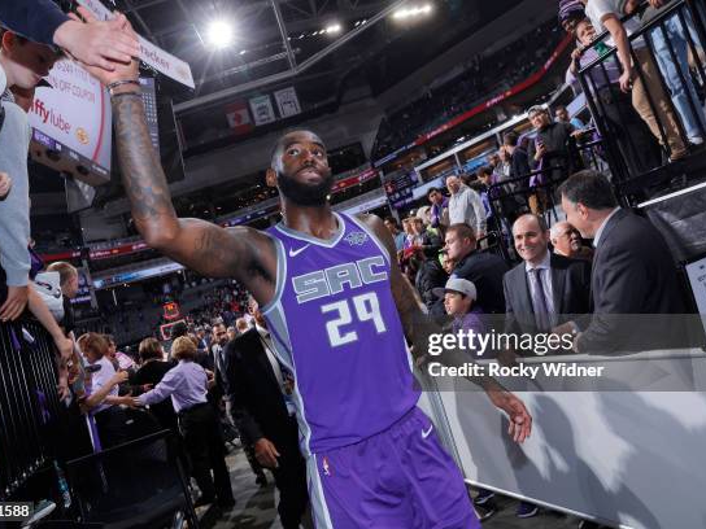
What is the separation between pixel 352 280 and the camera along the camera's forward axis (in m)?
2.20

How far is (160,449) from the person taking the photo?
4.02 metres

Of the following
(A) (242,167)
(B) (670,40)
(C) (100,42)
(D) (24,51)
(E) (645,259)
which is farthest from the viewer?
(A) (242,167)

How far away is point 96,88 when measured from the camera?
15.7 feet

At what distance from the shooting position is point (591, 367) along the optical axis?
10.3 ft

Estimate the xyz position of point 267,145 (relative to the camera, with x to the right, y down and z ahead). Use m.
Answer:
(-5.04, -7.03, 31.72)

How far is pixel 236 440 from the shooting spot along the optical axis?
36.5 feet

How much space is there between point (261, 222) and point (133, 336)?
11287mm

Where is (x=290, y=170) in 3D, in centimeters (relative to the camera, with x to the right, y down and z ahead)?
(-29, -43, 244)

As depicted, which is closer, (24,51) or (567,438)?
(24,51)

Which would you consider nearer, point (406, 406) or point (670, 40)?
point (406, 406)

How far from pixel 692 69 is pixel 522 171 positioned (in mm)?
3087

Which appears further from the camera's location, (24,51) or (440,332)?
(440,332)

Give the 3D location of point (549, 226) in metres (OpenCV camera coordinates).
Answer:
(2.45, -0.48, 6.77)

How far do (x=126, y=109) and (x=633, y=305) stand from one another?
276 cm

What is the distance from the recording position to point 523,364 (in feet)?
12.0

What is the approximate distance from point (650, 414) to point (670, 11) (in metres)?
2.73

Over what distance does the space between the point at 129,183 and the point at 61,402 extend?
155cm

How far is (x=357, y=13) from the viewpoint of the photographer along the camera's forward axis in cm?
1571

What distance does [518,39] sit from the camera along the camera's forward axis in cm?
2459

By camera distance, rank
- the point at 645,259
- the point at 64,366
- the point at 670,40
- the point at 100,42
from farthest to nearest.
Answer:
the point at 670,40, the point at 645,259, the point at 64,366, the point at 100,42

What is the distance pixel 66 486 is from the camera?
2709 millimetres

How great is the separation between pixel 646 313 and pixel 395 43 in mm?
25791
